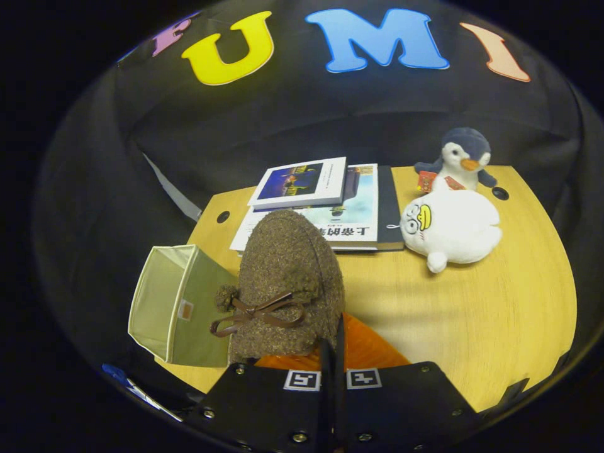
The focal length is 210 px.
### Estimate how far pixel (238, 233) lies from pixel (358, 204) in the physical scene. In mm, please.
296 mm

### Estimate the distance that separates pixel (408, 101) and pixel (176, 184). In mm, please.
1065 mm

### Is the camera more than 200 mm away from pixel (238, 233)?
yep

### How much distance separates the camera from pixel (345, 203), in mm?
434 mm

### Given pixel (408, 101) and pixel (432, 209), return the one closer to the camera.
pixel (432, 209)

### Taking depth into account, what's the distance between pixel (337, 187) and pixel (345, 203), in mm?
45 mm

